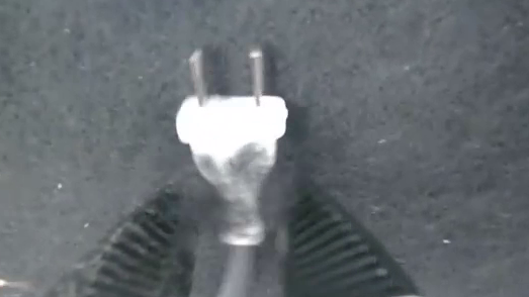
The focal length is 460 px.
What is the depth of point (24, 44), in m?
0.105
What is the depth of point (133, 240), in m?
0.099
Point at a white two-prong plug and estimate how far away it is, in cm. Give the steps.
Location: (232, 133)
Opposite edges: (178, 134), (276, 153)
Apparent size = sqrt((276 - 178)**2 + (153 - 134)**2) = 100 px
Physical size ~ 2.3 cm
Distance from the camera = focal length * physical size / apparent size = 460 * 2.3 / 100 = 10.6 cm
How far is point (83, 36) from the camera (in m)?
0.103
